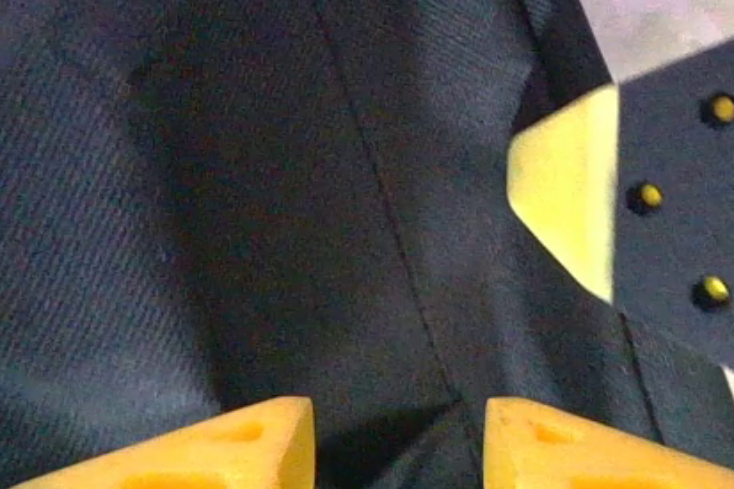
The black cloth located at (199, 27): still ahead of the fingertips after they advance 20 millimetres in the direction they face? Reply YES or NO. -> YES
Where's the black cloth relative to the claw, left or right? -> left
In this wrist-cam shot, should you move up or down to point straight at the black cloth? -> up
